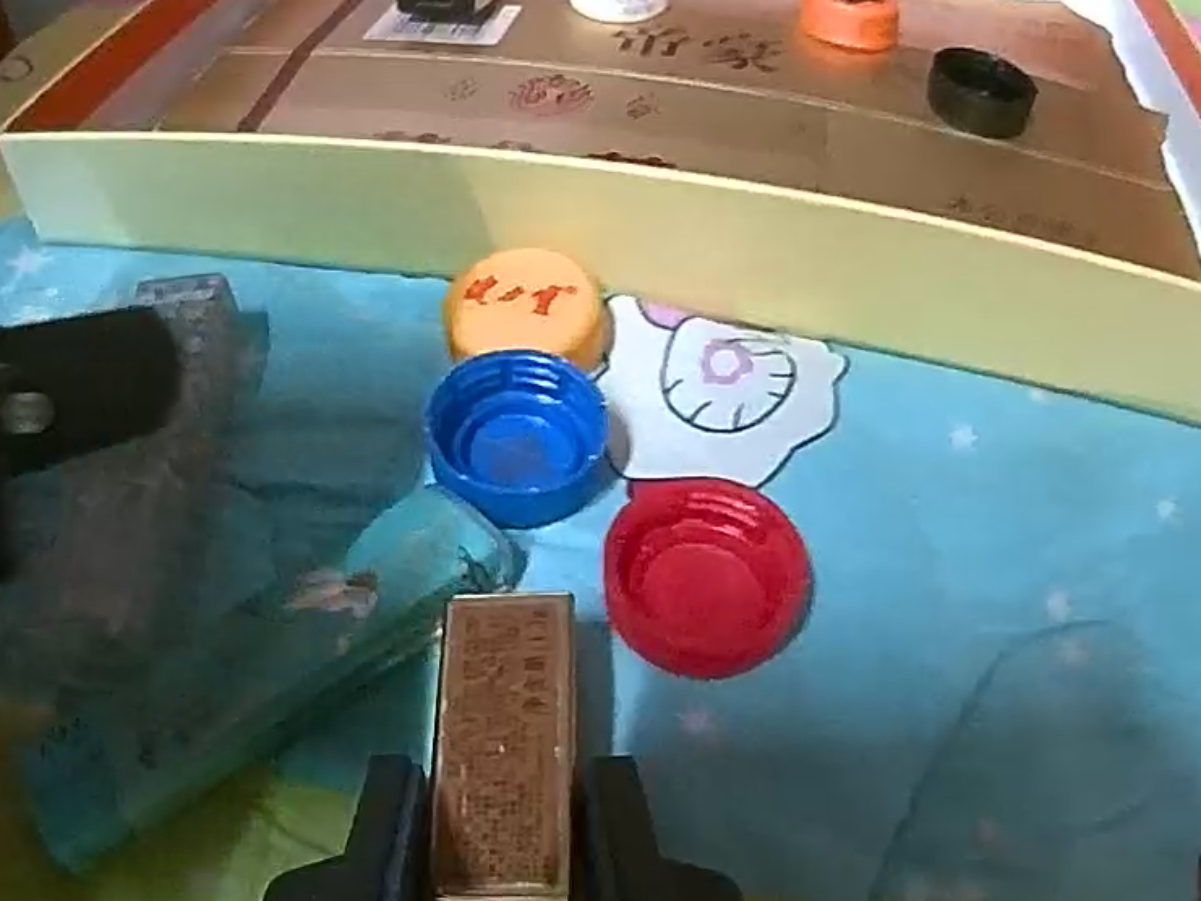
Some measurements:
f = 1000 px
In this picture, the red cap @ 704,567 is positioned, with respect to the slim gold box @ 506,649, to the right.
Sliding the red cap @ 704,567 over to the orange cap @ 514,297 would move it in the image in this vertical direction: up.
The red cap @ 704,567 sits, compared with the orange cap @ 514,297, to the right in the photo.
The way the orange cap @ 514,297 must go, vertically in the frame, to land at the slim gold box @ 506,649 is down.
